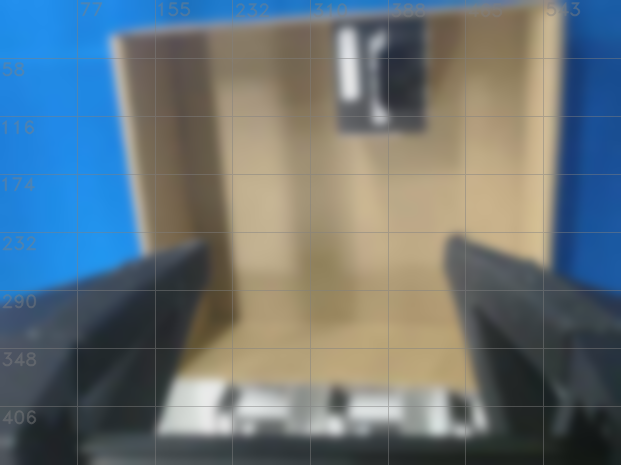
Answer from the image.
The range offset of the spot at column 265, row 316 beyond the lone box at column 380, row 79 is 4.8 inches.
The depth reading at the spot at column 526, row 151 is 14.6 inches.
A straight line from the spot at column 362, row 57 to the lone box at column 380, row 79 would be 0.6 inches long.
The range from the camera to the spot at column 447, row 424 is 16.7 inches.
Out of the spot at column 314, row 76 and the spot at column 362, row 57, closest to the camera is the spot at column 362, row 57.
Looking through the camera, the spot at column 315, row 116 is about 15.0 inches away.
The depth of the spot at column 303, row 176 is 15.6 inches.
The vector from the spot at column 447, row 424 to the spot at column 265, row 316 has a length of 5.6 inches.
